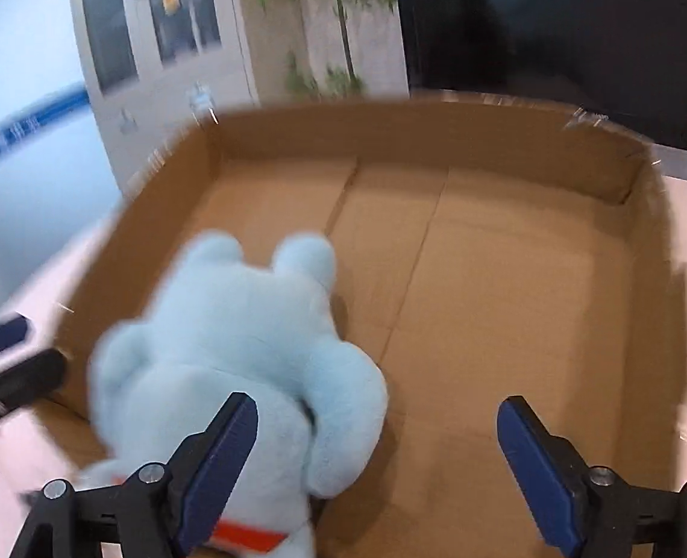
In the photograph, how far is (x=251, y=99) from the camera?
38.04 inches

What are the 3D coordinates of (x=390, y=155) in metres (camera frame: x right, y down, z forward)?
(0.042, -0.114, 0.328)

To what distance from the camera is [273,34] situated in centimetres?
96.1

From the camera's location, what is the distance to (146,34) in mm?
914

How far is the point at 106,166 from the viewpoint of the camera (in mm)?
1325

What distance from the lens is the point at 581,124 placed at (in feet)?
0.750

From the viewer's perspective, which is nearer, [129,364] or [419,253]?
[129,364]

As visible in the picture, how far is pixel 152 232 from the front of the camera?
34.1cm

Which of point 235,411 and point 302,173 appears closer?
point 235,411

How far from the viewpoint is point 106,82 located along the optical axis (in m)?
1.060

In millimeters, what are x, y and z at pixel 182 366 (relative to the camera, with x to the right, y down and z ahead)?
(-87, 46, 183)

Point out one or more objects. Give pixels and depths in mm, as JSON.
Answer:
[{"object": "box", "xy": [643, 313], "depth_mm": 186}, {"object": "plush toy", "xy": [232, 373], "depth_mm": 183}]

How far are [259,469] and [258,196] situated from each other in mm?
276

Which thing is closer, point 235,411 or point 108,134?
point 235,411

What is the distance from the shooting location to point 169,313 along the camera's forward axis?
0.208 m

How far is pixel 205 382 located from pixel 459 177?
0.854 ft

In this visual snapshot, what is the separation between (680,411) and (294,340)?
8.10 inches

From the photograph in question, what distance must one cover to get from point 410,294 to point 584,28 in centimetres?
97.5
